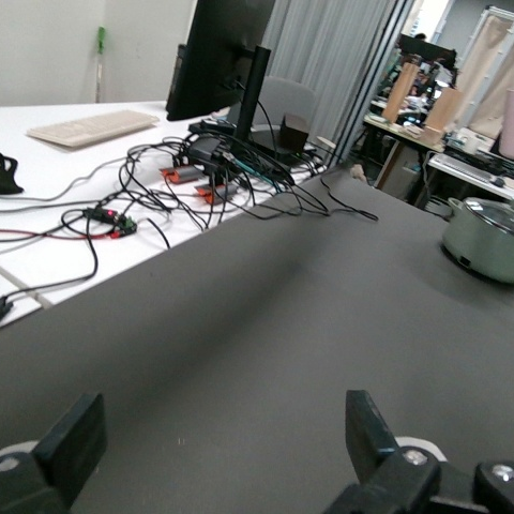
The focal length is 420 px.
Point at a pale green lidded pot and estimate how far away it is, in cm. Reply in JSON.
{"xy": [497, 237], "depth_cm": 100.0}
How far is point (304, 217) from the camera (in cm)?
103.7
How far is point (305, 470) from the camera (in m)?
0.45
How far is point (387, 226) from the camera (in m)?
1.17
